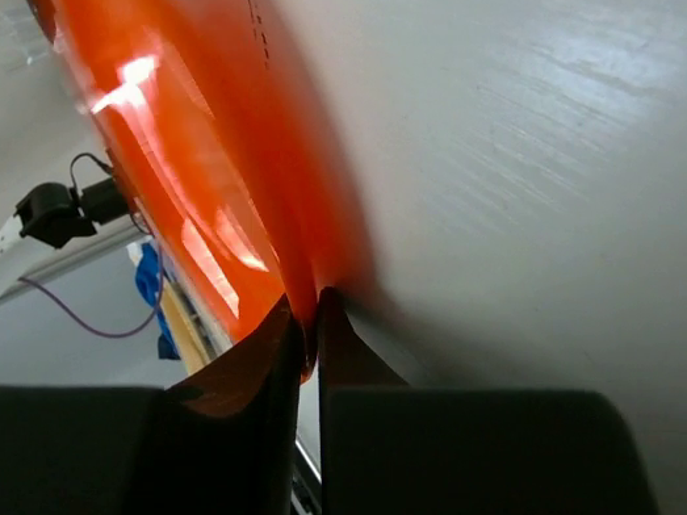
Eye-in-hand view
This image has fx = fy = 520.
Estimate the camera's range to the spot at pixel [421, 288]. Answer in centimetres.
9.5
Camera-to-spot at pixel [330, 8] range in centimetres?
7.8
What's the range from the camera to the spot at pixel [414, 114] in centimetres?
7.2
